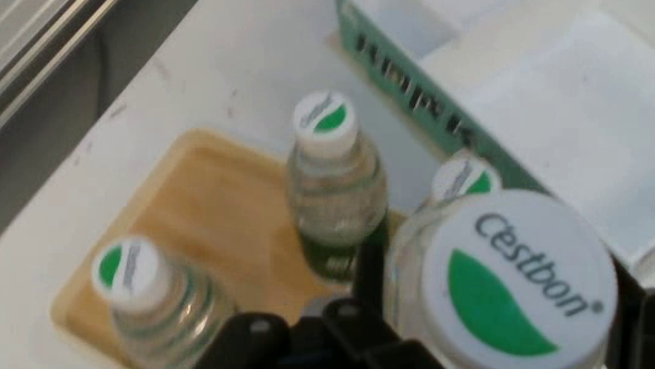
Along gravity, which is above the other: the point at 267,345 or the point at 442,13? The point at 267,345.
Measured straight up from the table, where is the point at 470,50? Approximately 6 centimeters.
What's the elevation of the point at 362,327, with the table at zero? Approximately 36 centimeters.
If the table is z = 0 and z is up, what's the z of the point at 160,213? Approximately 0 centimeters.
